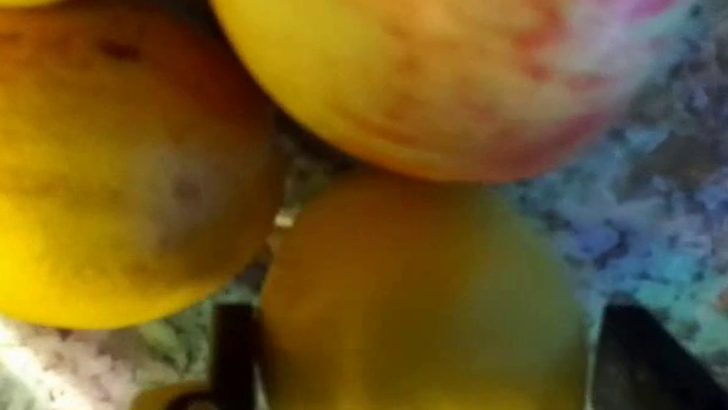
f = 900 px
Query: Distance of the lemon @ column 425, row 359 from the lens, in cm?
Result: 13.1 centimetres.
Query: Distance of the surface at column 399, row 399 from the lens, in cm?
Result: 13.0 centimetres.
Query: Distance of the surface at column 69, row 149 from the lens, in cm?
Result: 12.9 centimetres.
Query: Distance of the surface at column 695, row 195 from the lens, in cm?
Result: 19.8 centimetres.
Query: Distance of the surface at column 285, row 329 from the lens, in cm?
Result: 13.8 centimetres.
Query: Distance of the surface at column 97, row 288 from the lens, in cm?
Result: 13.4 centimetres.
